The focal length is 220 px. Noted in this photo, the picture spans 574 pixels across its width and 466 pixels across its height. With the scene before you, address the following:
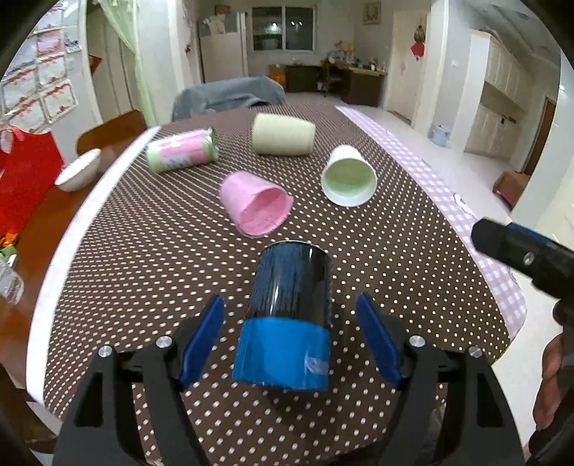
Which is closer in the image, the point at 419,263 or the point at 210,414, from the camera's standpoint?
the point at 210,414

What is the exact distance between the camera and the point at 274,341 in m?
0.112

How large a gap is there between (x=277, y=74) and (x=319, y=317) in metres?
4.985

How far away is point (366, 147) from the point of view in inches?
16.86

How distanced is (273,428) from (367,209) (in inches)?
11.01

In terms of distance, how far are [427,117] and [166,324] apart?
345.3 centimetres

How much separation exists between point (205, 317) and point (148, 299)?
159 mm

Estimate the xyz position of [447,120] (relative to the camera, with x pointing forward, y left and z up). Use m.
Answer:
(2.230, -2.299, 1.751)

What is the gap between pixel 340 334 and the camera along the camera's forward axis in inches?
7.16

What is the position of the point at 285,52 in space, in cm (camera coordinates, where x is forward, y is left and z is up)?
(341.9, 7.8, 400.7)

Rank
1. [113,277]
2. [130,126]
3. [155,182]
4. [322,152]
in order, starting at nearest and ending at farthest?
[113,277] → [155,182] → [322,152] → [130,126]

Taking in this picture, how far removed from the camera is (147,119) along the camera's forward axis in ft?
5.453

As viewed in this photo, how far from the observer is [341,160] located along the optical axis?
0.853 feet

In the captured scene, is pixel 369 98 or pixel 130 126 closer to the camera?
pixel 130 126

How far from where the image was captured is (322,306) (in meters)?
0.135

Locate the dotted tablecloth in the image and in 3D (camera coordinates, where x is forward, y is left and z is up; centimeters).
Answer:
[143,258], at (23.5, 18.4, -2.2)

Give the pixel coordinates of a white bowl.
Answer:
[79, 170]

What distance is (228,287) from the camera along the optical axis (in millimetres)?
214

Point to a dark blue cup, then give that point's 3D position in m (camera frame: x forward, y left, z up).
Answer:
[287,318], at (0.121, 0.001, -0.045)

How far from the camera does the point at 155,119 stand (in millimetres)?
1742
